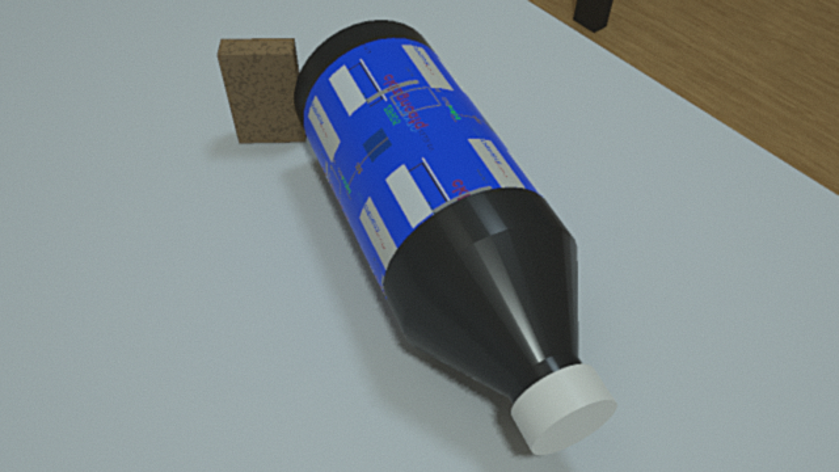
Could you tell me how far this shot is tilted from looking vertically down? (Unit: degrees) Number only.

40

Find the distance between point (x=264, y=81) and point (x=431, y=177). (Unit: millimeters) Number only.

120

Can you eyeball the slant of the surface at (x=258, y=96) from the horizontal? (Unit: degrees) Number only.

90

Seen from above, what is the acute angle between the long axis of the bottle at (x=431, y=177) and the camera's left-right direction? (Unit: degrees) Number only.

66

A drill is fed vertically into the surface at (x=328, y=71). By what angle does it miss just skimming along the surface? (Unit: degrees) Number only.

51

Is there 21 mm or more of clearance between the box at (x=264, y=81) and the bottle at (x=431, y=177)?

No

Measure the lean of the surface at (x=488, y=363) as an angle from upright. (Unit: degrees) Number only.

18

